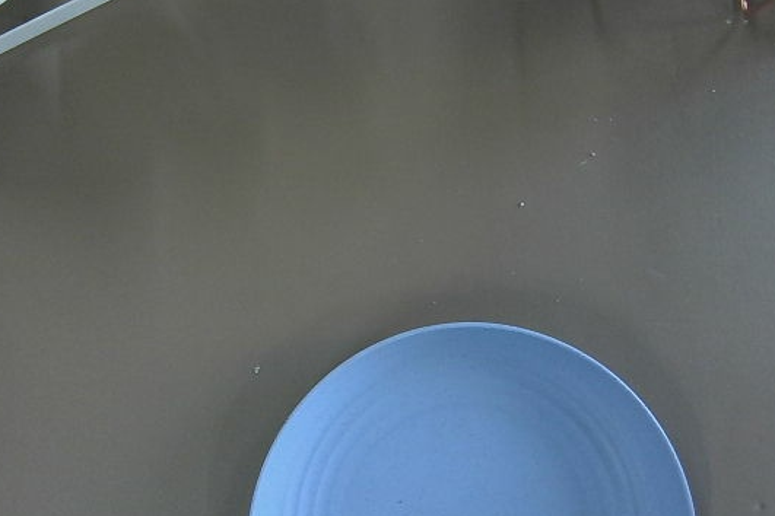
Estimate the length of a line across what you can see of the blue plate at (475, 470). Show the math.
Actual size ≈ 20.9 cm
Opposite edges: (267, 457), (677, 457)
Size in the image = 677 - 267 = 410 px
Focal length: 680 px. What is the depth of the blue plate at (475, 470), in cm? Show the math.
Depth = focal length * actual size / size in the image = 680 * 20.9 / 410 = 34.7 cm
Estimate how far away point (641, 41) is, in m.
0.383
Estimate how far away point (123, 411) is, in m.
0.367
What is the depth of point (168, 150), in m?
0.377
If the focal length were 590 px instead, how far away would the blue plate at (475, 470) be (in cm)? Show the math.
Depth = focal length * actual size / size in the image = 590 * 20.9 / 410 = 30.1 cm
